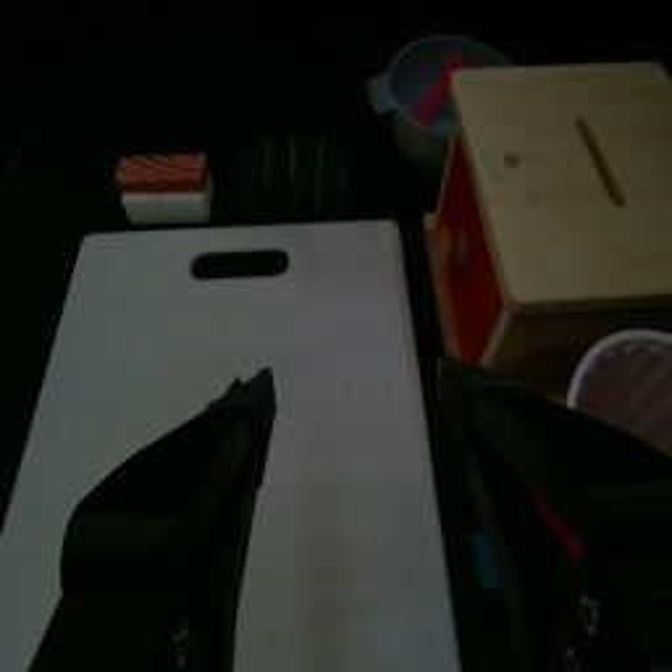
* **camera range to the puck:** puck not visible
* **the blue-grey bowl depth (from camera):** 38.0 cm
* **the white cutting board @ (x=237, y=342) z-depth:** 28.6 cm
